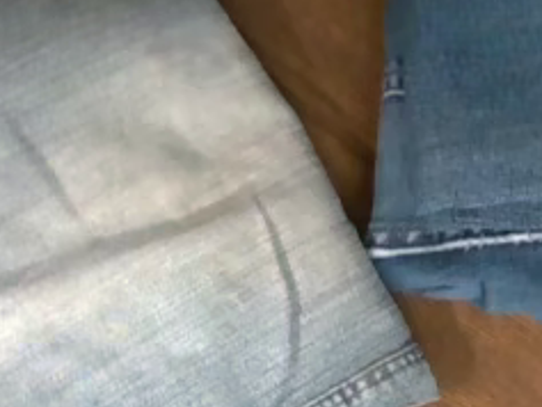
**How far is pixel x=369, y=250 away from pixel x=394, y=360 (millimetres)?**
Close to 42 millimeters.

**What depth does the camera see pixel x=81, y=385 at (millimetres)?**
Approximately 254 millimeters.

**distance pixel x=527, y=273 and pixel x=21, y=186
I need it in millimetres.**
Roughly 175 millimeters in a straight line.

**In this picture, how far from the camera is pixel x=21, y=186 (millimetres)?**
Approximately 270 millimeters.

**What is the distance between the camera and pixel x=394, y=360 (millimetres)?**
Estimated at 255 millimeters.

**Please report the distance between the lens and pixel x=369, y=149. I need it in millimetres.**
302 millimeters or so.

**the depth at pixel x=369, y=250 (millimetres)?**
I'd estimate 271 millimeters.

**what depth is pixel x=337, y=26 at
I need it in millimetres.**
Maybe 316 millimeters.

